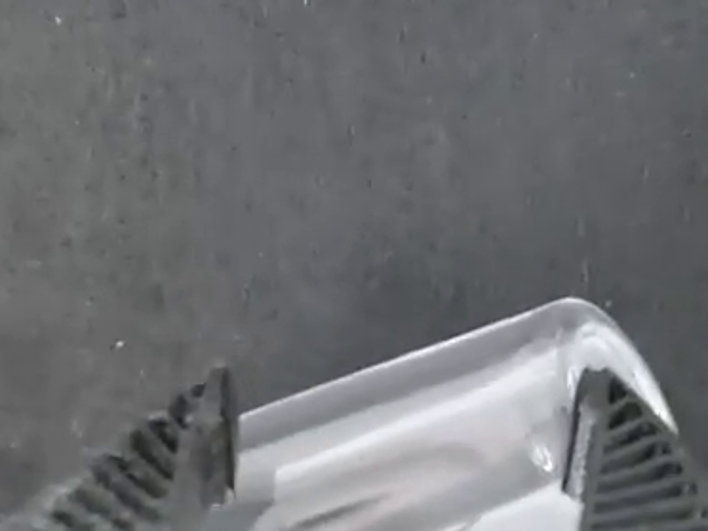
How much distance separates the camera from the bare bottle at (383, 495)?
0.151 meters
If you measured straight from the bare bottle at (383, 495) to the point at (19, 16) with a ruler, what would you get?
0.113 meters
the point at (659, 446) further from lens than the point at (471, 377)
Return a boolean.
false
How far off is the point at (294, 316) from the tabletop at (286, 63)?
0.049 meters
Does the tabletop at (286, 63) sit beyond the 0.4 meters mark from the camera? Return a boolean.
false
